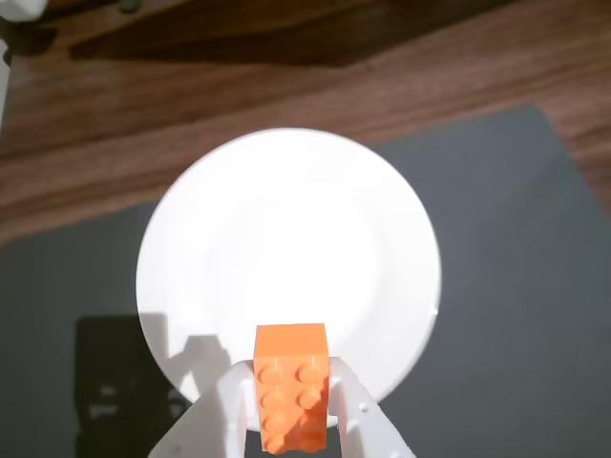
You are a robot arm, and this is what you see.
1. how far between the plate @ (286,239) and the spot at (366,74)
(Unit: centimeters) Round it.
15
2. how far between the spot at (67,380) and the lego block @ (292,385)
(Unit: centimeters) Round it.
17
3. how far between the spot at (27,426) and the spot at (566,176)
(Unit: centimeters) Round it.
36
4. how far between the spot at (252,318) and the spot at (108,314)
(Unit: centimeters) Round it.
9
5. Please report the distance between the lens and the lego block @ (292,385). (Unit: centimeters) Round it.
9
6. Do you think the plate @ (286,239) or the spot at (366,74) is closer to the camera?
plate @ (286,239)
